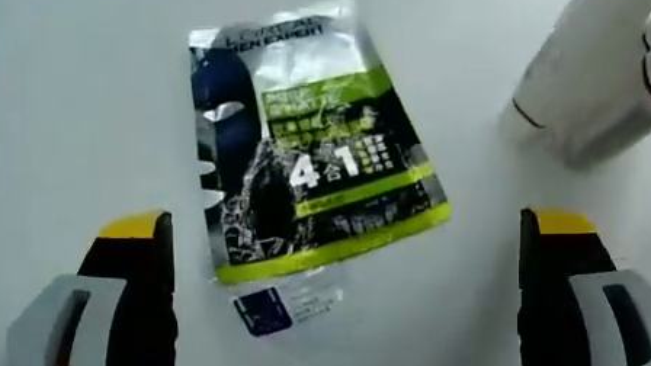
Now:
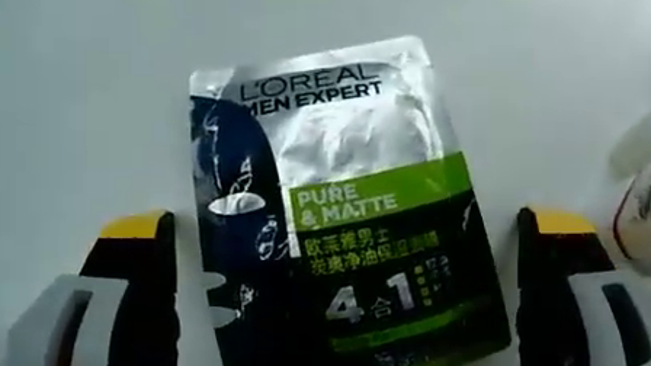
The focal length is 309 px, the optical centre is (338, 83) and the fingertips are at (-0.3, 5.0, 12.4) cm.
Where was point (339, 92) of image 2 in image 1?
[294, 33]
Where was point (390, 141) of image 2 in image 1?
[330, 63]
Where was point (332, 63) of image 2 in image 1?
[289, 18]
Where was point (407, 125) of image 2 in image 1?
[342, 53]
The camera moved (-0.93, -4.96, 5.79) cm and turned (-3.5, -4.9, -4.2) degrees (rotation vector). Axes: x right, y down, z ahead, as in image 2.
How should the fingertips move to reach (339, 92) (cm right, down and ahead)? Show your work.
Match in image 1: (294, 33)
Lens distortion: small
Corrected for the turn = (294, 33) rotated by (3.5, 4.9, 4.2) degrees = (325, 12)
Shift in y = 12 - 92 = -80 px
Pixels from centre = 12 - 83 = -71 px
Depth = (focal length * move down - pixels from centre * move ahead) / shift = (309 * (-4.96) - (-71) * 5.79) / (-80) = (-1532.64 - (-411.09)) / (-80) = -1121.55 / (-80) = 14.0 cm
Right of the camera = (x - centre x) * depth / focal length = (339 - 338) * 14.0 / 309 = 0.0 cm
Down from the camera = (y - centre y) * depth / focal length = (92 - 83) * 14.0 / 309 = 0.4 cm
From the fingertips = (right, down, depth) - fingertips = (0.0, 0.4, 14.0) - (-0.3, 5.0, 12.4) = (0.3, -4.6, 1.6) cm
Between the fingers? no
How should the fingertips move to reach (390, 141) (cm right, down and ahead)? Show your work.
Match in image 1: (330, 63)
Lens distortion: small
Corrected for the turn = (330, 63) rotated by (3.5, 4.9, 4.2) degrees = (359, 44)
Shift in y = 44 - 141 = -97 px
Pixels from centre = 44 - 83 = -39 px
Depth = (focal length * move down - pixels from centre * move ahead) / shift = (309 * (-4.96) - (-39) * 5.79) / (-97) = (-1532.64 - (-225.81)) / (-97) = -1306.83 / (-97) = 13.5 cm
Right of the camera = (x - centre x) * depth / focal length = (390 - 338) * 13.5 / 309 = 2.3 cm
Down from the camera = (y - centre y) * depth / focal length = (141 - 83) * 13.5 / 309 = 2.5 cm
From the fingertips = (right, down, depth) - fingertips = (2.3, 2.5, 13.5) - (-0.3, 5.0, 12.4) = (2.6, -2.5, 1.1) cm
Between the fingers? no
